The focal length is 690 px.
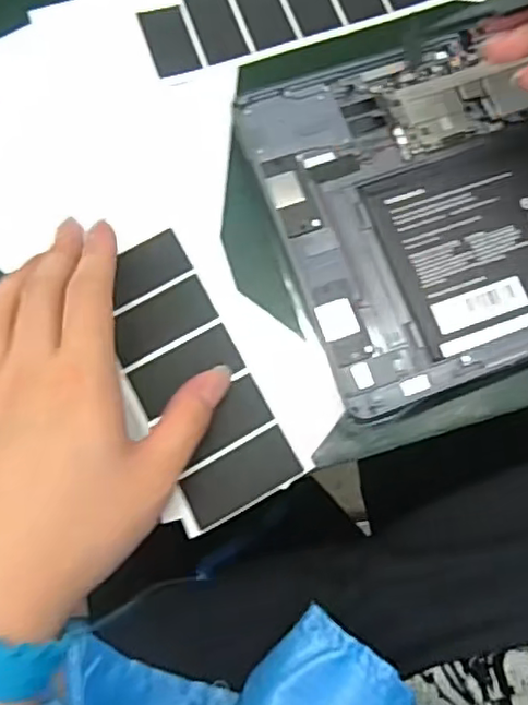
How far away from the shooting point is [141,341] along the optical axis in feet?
1.05

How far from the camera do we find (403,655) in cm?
42.5

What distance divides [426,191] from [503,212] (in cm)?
3.8

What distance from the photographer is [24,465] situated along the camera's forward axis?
0.837 feet

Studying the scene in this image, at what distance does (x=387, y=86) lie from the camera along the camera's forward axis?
33.0cm

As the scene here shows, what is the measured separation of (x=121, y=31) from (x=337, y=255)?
0.558 ft

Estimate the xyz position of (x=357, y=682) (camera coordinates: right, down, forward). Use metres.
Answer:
(0.047, 0.161, 0.357)

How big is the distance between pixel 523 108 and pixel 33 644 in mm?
308

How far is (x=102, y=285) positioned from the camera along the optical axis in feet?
0.97

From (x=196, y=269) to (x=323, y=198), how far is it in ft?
0.23

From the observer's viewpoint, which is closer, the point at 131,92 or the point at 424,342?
the point at 424,342

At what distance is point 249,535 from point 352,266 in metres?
0.24

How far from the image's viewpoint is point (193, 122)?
0.35m

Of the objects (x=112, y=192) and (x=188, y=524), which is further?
(x=112, y=192)

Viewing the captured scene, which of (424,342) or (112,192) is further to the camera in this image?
(112,192)

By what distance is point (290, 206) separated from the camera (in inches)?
12.40

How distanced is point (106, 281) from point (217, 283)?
0.176 ft

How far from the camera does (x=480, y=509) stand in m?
0.49

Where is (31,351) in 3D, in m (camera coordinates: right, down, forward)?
(-0.091, -0.001, 0.282)

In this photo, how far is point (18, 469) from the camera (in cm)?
25.4

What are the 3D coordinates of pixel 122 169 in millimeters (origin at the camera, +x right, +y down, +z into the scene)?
(-70, -92, 341)
